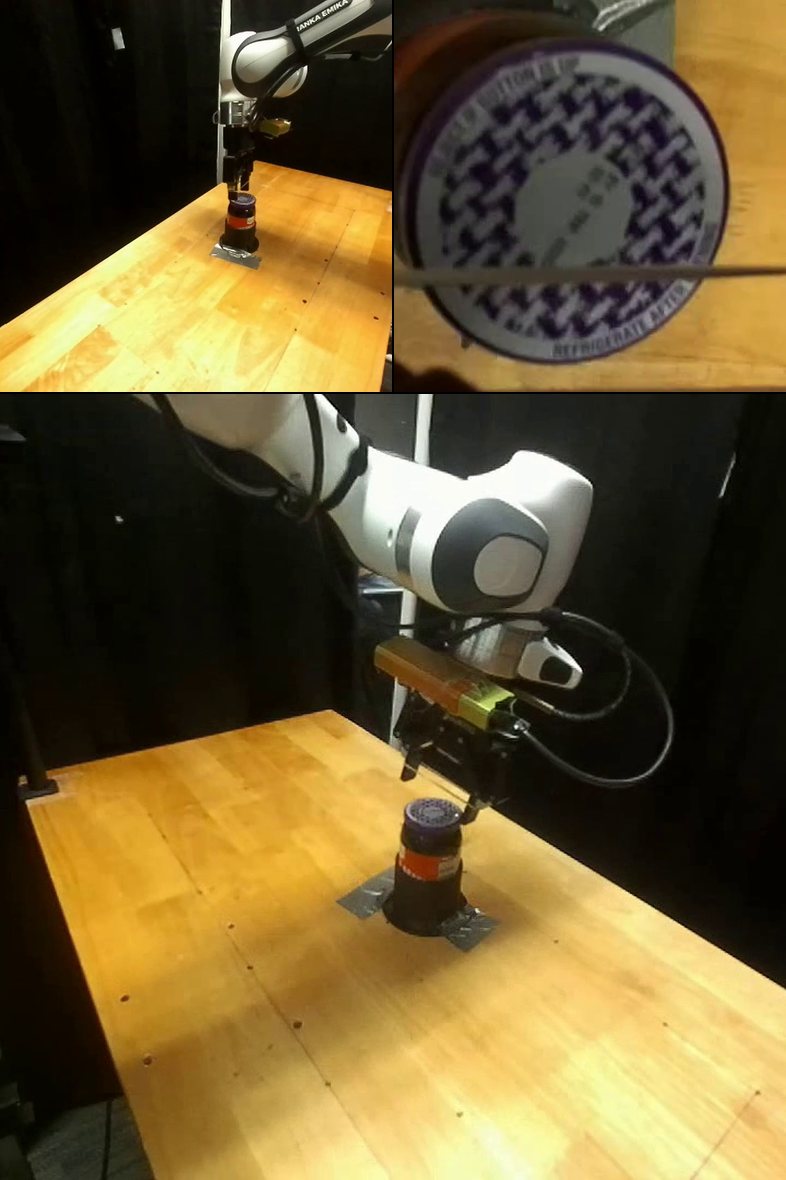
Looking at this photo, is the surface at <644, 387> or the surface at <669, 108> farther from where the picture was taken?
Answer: surface at <644, 387>
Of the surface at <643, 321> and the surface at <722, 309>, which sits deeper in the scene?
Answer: surface at <722, 309>
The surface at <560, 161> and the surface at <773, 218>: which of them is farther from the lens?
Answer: surface at <773, 218>
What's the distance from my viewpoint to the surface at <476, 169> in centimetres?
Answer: 15.6
